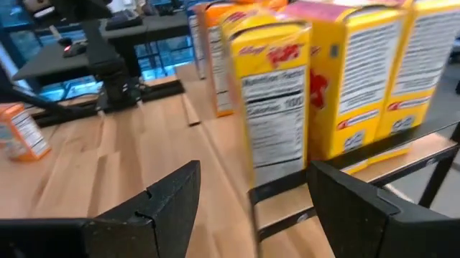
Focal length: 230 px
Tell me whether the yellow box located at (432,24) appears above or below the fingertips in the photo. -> above
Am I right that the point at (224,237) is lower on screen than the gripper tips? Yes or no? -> yes
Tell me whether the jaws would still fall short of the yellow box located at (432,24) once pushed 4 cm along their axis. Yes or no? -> yes
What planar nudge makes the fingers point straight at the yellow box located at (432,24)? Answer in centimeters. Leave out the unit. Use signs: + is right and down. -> +10.3, -6.5
